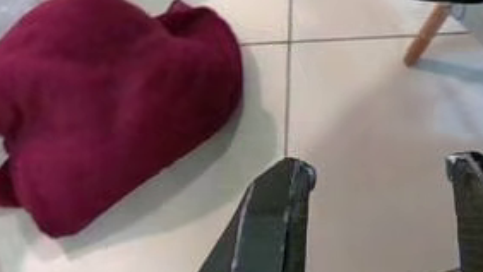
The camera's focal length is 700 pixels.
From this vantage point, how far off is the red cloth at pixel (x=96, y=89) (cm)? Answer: 81.6 centimeters
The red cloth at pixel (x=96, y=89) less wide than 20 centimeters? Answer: No
